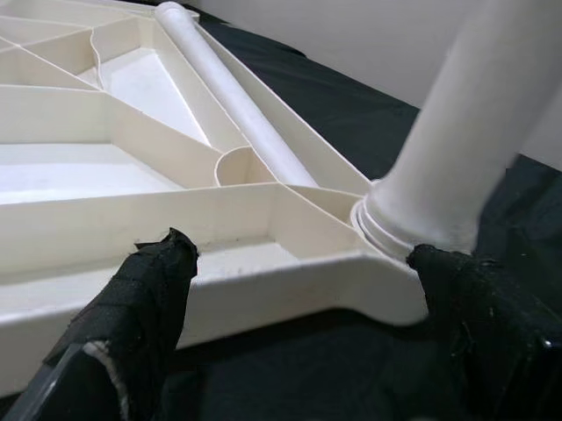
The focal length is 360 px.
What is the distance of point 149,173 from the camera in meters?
0.238

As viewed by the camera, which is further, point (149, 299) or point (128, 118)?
point (128, 118)

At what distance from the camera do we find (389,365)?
164mm

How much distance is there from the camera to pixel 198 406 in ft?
0.431

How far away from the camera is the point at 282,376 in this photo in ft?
0.486

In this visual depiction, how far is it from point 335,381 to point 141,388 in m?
0.105

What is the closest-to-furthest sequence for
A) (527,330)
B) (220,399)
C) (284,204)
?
(527,330)
(220,399)
(284,204)

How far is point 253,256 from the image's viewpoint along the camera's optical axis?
0.199 meters

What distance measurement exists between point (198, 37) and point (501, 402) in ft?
1.260

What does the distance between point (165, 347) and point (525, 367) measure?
69 millimetres

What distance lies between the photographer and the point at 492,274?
0.076 meters

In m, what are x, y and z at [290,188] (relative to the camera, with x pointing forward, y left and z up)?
(0.198, -0.003, 0.012)

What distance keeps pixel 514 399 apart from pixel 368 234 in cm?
11.3

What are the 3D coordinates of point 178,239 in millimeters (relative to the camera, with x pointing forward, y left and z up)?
(95, 28, -7)

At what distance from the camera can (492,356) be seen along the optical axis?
0.067 metres

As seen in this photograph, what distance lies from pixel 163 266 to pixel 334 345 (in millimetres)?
111

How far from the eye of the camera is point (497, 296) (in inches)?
2.75

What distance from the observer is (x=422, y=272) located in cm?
10.0

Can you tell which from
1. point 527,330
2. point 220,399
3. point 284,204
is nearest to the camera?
point 527,330

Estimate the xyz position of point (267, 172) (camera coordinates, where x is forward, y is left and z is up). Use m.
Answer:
(0.228, 0.011, 0.024)

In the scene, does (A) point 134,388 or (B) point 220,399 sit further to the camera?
(B) point 220,399
